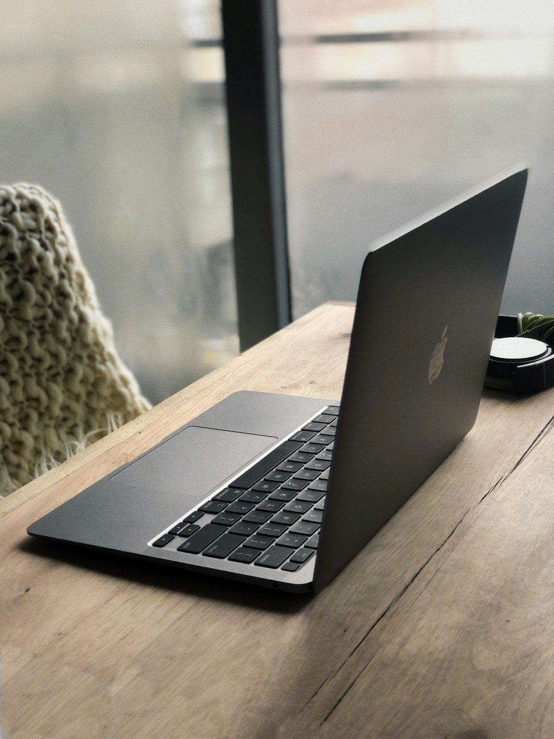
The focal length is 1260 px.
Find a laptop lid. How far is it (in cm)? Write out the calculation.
Location: (414, 362)
Opposite edges: (317, 590), (524, 170)
Size in pixels = √((524 − 317)² + (590 − 170)²) = 468 px
Physical size ≈ 30.4 cm
Distance = focal length × physical size / size in pixels = 1260 × 30.4 / 468 = 81.8 cm
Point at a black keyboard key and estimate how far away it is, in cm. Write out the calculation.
Location: (265, 465)
Opposite edges: (230, 487), (298, 441)
Size in pixels = √((298 − 230)² + (487 − 441)²) = 82 px
Physical size ≈ 6.1 cm
Distance = focal length × physical size / size in pixels = 1260 × 6.1 / 82 = 93.7 cm
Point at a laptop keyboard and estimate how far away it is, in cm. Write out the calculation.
Location: (267, 505)
Opposite edges: (201, 555), (337, 414)
Size in pixels = √((337 − 201)² + (555 − 414)²) = 196 px
Physical size ≈ 13.3 cm
Distance = focal length × physical size / size in pixels = 1260 × 13.3 / 196 = 85.5 cm
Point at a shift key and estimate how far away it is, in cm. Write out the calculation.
Location: (201, 539)
Opposite edges: (179, 551), (222, 526)
Size in pixels = √((222 − 179)² + (551 − 526)²) = 50 px
Physical size ≈ 3.3 cm
Distance = focal length × physical size / size in pixels = 1260 × 3.3 / 50 = 83.2 cm
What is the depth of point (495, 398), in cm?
109.4
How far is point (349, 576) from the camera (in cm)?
80.9
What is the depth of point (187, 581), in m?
0.809
